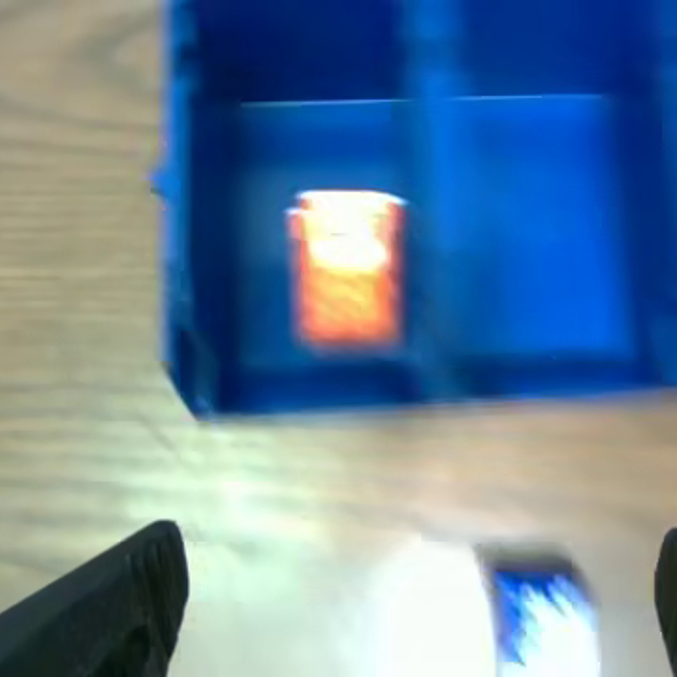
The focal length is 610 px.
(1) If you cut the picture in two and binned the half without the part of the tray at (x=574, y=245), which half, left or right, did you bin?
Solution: left
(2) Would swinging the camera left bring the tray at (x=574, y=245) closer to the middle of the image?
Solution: no
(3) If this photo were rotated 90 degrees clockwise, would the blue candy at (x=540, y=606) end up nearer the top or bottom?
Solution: bottom
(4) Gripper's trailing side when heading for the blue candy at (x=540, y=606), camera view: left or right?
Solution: left
